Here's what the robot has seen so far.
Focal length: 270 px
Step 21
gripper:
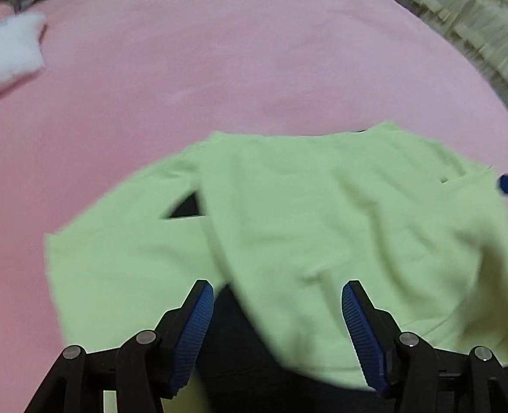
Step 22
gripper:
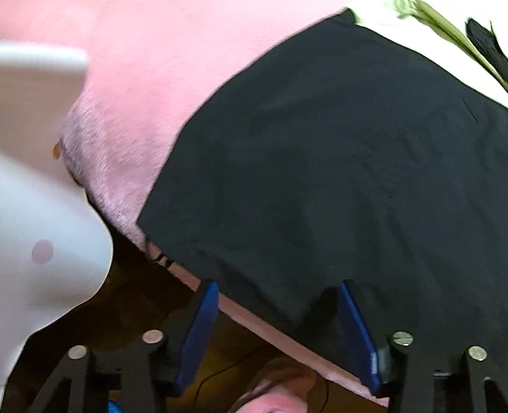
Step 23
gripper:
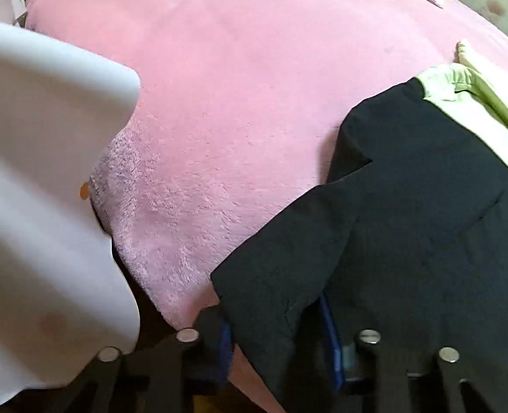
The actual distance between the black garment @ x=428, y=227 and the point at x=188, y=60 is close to 22.2 centimeters.
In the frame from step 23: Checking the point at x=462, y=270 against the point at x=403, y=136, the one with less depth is the point at x=462, y=270.
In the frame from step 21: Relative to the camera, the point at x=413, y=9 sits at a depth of 104.8 centimeters.
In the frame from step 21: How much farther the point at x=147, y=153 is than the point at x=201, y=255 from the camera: 5.6 centimeters.
